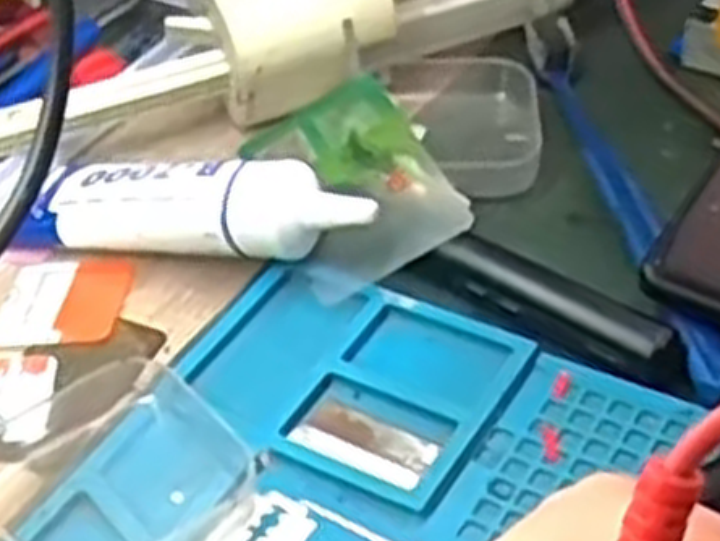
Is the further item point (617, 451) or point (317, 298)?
point (317, 298)

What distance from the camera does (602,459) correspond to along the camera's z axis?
33.8 centimetres

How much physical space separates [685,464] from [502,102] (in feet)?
1.061

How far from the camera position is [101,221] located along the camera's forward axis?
408 mm

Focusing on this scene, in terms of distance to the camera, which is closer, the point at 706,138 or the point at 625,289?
the point at 625,289

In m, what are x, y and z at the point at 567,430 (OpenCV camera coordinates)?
(0.056, 0.043, 0.345)

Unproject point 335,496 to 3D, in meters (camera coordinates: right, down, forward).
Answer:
(-0.006, 0.059, 0.331)

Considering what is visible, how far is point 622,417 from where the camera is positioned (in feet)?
1.140

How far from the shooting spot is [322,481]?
1.095 feet

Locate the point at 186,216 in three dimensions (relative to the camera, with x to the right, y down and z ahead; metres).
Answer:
(-0.053, -0.016, 0.392)

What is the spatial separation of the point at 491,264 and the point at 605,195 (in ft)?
0.195

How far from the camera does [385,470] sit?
1.106ft

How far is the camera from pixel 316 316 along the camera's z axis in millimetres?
382

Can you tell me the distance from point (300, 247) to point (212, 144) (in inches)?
3.93

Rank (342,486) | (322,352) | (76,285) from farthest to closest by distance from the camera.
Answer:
1. (76,285)
2. (322,352)
3. (342,486)

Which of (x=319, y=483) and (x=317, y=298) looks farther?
(x=317, y=298)

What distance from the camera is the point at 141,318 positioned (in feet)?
1.304

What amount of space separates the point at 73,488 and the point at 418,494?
0.300 feet

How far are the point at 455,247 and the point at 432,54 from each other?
0.353ft

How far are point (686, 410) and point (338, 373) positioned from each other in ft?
0.316

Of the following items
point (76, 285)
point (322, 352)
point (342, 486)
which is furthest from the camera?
point (76, 285)

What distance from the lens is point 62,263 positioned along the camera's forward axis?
419 millimetres

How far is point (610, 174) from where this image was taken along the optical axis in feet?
1.397
